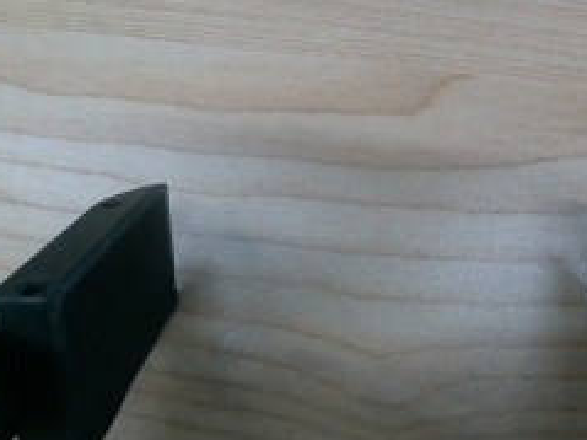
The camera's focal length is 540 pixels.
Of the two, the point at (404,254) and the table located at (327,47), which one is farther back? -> The table located at (327,47) is the farther one.
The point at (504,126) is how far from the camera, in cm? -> The camera is 14.0 cm from the point at (504,126).
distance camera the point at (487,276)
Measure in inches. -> 5.0 in, roughly.
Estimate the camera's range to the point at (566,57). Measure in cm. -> Somewhere near 14.5 cm.
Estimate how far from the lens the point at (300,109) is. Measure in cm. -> Estimated at 14.7 cm.
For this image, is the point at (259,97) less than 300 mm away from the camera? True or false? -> true
